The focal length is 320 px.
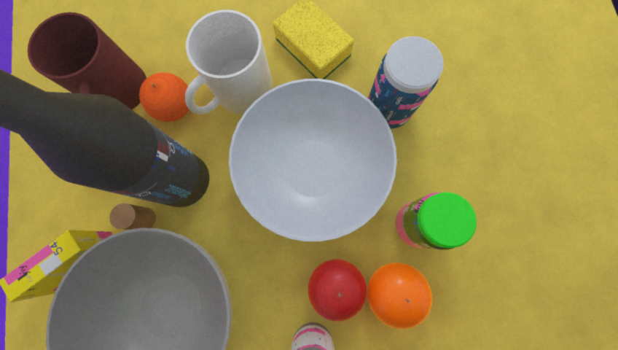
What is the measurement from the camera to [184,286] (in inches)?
16.25

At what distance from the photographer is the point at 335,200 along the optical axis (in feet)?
1.403

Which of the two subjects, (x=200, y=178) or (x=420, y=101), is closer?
(x=420, y=101)

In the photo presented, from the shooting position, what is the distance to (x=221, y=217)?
1.421ft

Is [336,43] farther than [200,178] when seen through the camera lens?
Yes

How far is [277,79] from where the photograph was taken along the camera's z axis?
0.470 meters

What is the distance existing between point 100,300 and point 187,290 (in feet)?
0.319

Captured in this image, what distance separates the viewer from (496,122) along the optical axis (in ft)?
1.483

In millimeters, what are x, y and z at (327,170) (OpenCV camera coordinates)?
(25, -6, 439)

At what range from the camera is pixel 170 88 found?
1.345ft

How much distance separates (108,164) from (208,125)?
22.0 cm

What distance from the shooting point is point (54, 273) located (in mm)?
353

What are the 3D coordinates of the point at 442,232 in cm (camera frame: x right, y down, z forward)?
(13.2, 5.7, 32.3)

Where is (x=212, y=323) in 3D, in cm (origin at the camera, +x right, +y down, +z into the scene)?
(-11.7, 18.0, 39.4)

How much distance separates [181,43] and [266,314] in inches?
15.89

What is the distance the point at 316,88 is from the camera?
0.409m

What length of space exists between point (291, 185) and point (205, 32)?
21.6 cm

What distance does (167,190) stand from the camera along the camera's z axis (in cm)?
34.6

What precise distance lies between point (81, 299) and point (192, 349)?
5.42 inches

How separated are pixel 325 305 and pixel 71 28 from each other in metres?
0.448
